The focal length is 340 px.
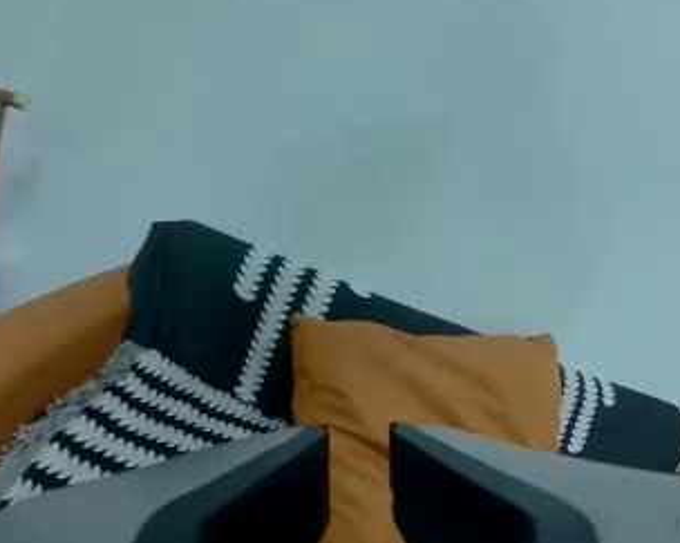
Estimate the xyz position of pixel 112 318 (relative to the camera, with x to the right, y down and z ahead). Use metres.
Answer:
(-0.383, 0.079, 0.515)

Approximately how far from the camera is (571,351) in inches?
26.58

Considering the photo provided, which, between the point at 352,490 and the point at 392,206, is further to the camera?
the point at 392,206

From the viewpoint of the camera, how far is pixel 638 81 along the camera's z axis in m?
0.52

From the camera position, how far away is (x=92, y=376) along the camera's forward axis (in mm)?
483

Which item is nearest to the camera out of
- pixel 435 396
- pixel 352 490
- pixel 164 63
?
pixel 352 490

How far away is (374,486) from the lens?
0.39m

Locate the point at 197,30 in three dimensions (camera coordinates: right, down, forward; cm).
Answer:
(-28.7, -47.5, 56.0)

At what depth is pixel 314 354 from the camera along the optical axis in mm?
467

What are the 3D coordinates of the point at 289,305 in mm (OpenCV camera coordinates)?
(-91, 61, 607)

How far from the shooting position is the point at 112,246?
2.221ft

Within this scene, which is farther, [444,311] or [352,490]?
[444,311]

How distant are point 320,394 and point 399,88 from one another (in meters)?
0.54

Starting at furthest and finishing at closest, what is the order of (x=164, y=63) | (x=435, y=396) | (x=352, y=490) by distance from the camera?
1. (x=164, y=63)
2. (x=435, y=396)
3. (x=352, y=490)

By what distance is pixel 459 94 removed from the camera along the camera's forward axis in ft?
1.86

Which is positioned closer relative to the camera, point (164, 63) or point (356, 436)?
point (356, 436)

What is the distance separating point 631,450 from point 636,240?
0.54 m

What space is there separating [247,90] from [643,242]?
36.12 inches

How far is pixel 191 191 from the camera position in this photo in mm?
640

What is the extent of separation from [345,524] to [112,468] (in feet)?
1.07

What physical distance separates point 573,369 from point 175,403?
0.84 metres

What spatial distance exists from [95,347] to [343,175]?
0.52 m

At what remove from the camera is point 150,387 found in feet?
1.84
